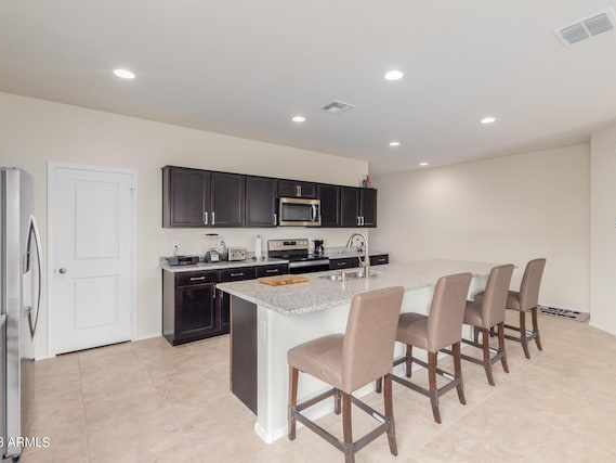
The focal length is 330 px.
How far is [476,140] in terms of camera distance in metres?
4.74

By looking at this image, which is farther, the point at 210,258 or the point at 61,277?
the point at 210,258

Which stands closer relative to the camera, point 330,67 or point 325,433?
point 325,433

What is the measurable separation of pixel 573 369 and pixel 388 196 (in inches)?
217

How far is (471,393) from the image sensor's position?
107 inches

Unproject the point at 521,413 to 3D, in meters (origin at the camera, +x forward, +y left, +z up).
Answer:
(2.40, -1.60, -1.37)

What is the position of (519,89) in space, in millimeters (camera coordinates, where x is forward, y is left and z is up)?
(2954, -1952, 1309)

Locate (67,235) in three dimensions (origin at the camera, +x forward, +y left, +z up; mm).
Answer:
(3669, 2600, -46)

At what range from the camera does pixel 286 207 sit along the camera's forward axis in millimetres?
5028

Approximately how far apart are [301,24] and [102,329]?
381cm

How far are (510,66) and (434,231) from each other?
4.83 meters

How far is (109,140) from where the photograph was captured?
153 inches

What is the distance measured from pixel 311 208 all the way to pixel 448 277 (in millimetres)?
3180

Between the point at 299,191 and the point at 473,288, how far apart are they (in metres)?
2.82

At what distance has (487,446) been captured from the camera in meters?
2.07

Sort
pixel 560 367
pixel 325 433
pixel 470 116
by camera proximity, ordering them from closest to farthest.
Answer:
pixel 325 433 < pixel 560 367 < pixel 470 116

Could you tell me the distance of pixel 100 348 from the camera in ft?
12.6

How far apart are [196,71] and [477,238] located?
18.6ft

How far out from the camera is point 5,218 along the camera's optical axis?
186 centimetres

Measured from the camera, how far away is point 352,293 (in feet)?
7.37

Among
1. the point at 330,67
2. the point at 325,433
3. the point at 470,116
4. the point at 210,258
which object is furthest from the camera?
the point at 210,258

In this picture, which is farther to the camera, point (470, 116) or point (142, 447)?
point (470, 116)

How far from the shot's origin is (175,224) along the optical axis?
404 cm
